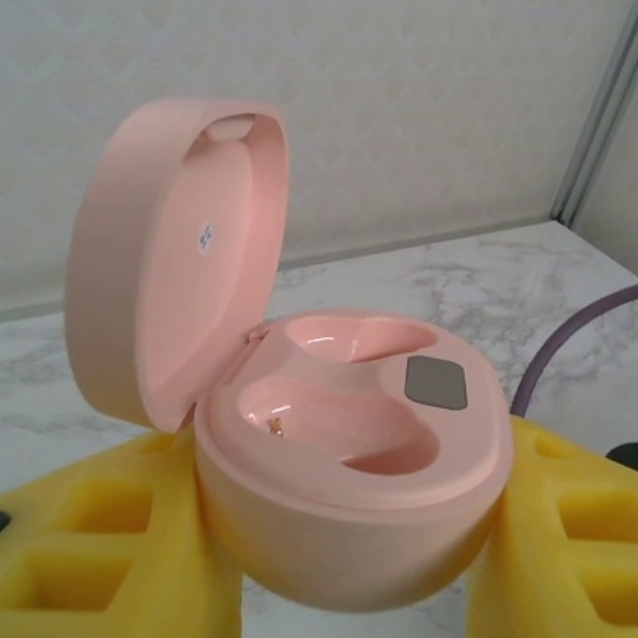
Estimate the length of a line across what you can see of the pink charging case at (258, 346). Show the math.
Physical size ≈ 6.6 cm
Edge pixels: (102, 161), (453, 578)
Size in the image = √((453 − 102)² + (578 − 161)²) = 545 px
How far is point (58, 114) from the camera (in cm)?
48.6
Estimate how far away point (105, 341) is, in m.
0.071
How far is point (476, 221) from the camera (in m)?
0.869
